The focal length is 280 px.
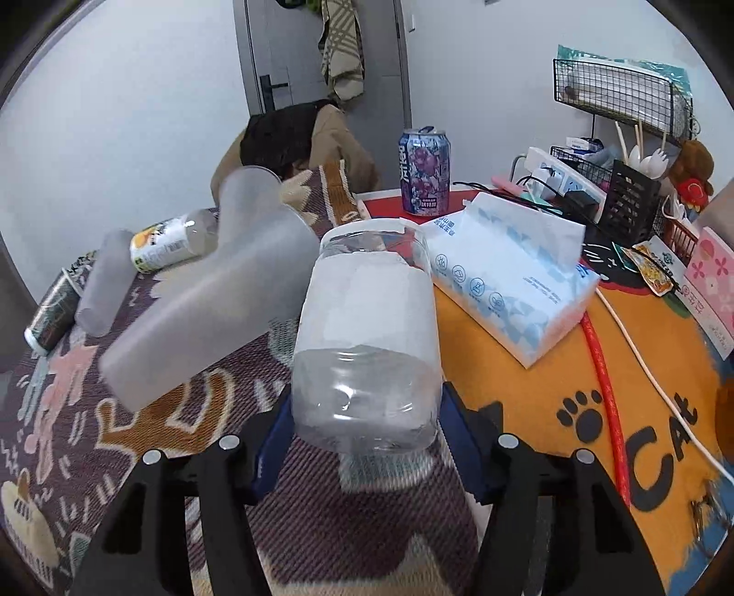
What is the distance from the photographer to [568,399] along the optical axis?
0.154 m

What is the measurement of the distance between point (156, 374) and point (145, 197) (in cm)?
180.4

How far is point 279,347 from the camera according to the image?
0.206 meters

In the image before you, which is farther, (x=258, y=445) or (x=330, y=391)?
(x=330, y=391)

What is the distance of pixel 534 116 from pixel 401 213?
24.95 inches

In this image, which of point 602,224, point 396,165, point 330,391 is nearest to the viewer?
point 330,391

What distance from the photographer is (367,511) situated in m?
0.118

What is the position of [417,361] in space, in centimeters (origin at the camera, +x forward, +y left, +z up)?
(9.4, -1.7, -1.6)

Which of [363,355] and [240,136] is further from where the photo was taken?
[240,136]

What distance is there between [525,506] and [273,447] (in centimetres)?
7.3

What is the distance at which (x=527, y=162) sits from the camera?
423 mm

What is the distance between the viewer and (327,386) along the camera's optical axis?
3.70 inches

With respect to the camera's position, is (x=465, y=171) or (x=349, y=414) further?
(x=465, y=171)

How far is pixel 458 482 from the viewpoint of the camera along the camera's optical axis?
0.119m

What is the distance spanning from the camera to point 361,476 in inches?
5.23

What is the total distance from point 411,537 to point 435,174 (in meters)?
0.347

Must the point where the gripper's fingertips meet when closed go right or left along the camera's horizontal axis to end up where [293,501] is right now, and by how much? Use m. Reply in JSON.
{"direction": "left", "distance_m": 0.041}

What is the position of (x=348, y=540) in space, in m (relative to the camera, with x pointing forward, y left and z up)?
(0.107, 0.009, -0.113)

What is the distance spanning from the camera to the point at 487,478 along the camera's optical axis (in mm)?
60

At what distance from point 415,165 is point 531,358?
253 millimetres

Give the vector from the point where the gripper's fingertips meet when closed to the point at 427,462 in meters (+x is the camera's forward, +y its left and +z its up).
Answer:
(0.002, -0.031, -0.042)

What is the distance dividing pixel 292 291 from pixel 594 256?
14.26 inches

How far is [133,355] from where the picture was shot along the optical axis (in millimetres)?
145

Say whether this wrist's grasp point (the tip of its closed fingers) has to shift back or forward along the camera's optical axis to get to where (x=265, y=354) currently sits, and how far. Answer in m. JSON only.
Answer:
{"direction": "forward", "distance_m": 0.074}

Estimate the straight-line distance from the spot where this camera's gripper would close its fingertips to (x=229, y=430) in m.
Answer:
0.103

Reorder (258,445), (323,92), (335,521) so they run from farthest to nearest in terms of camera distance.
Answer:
(323,92)
(335,521)
(258,445)

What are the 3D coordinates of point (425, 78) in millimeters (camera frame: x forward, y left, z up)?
(1015, -294, 1173)
